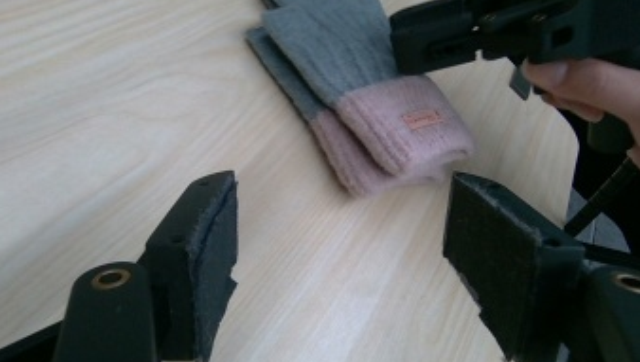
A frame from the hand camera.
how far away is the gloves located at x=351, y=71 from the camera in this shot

9.2 inches

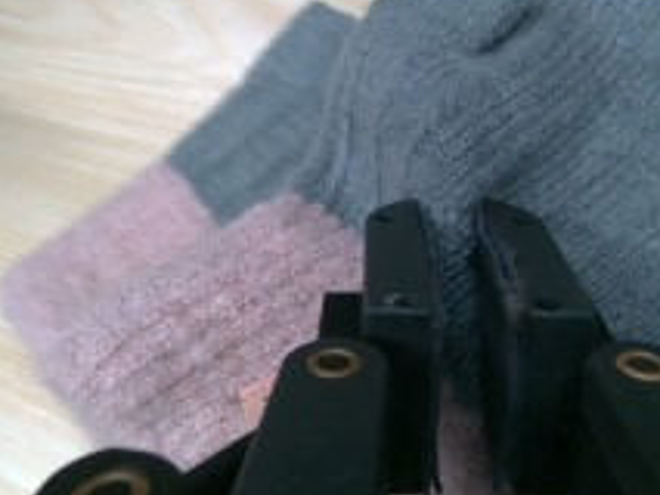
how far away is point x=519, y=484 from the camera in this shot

2.7 inches

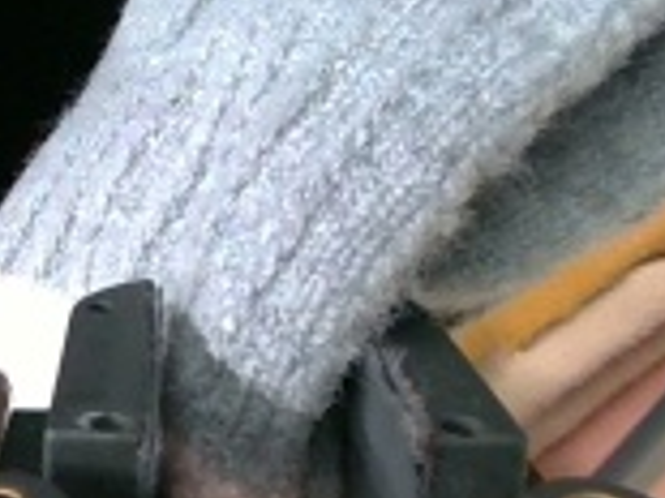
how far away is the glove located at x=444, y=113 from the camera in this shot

3.6 inches

